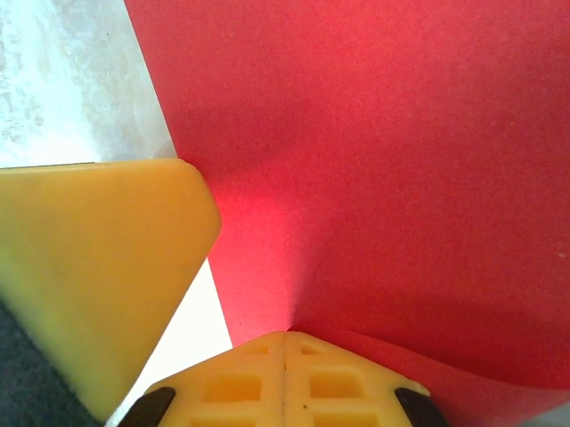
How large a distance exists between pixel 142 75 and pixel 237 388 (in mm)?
94

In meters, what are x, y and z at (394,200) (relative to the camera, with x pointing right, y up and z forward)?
(0.019, 0.003, 0.063)

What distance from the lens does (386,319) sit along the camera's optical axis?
7.1cm

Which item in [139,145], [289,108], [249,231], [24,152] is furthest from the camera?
[24,152]

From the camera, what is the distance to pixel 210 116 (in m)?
0.09

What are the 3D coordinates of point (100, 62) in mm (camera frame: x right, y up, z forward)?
(-67, 56, 125)

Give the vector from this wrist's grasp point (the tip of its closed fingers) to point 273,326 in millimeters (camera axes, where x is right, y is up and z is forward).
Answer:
(-4, 5, 5)

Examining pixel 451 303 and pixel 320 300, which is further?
pixel 320 300

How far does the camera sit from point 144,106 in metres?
0.11

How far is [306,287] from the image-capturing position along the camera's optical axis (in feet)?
0.28

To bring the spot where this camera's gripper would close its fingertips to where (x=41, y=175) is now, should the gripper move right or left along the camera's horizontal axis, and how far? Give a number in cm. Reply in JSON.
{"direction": "left", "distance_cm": 3.5}

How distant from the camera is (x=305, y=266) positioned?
0.08 metres

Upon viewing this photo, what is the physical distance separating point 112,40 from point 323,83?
0.287 ft

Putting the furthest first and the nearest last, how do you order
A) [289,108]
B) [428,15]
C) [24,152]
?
1. [24,152]
2. [289,108]
3. [428,15]

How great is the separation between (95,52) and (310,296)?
116mm

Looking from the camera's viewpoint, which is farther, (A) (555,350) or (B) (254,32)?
(B) (254,32)

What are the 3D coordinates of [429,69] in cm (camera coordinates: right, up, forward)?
(2.2, 2.2, 5.2)

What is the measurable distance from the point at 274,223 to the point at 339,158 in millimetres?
26

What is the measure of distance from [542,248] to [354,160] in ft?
0.11

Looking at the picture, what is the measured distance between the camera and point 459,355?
62 mm

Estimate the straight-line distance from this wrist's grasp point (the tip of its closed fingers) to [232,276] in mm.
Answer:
27

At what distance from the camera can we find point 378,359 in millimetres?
76

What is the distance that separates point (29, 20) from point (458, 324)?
21.0 cm

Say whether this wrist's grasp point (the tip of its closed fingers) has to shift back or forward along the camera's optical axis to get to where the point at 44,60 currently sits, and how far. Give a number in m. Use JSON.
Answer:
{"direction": "forward", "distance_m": 0.070}

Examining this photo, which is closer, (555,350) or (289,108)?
(555,350)

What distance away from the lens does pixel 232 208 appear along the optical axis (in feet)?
0.32

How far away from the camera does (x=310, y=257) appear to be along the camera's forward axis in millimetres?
81
